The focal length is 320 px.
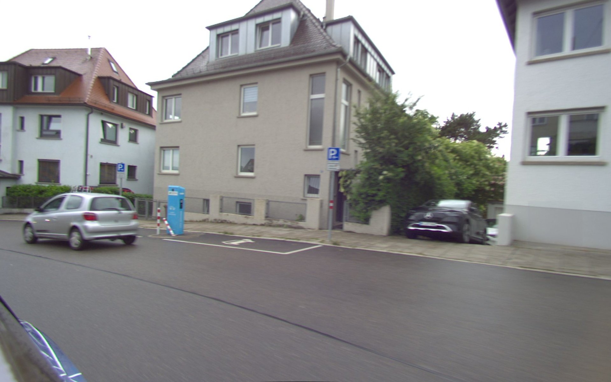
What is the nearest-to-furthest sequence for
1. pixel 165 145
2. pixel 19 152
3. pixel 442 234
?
pixel 442 234 → pixel 165 145 → pixel 19 152

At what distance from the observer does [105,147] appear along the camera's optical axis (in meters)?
23.4

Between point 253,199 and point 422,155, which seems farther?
point 253,199

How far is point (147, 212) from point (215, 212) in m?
7.03

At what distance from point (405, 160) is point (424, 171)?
2.83 feet

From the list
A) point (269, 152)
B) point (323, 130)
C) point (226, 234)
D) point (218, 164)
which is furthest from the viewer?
point (218, 164)

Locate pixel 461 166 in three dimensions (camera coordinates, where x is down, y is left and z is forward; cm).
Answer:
(-122, -862, 1707)

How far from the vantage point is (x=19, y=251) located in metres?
8.02

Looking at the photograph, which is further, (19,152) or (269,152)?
(19,152)

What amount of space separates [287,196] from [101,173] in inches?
710

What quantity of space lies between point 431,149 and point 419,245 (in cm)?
437

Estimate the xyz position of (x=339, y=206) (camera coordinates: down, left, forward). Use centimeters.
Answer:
(77, -189, 1539)

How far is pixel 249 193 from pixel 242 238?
16.0ft

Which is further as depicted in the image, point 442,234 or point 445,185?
point 445,185

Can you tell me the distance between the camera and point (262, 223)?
1439 cm

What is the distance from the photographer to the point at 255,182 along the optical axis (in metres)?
15.7

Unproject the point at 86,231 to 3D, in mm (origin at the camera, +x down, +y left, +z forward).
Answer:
(1039, 5444, 8074)

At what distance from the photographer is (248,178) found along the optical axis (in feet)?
52.3

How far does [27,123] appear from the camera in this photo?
22011 mm

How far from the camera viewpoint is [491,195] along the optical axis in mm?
17622

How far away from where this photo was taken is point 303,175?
14331 millimetres

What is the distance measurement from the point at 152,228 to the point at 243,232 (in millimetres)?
4115

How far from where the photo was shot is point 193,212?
16.7 meters
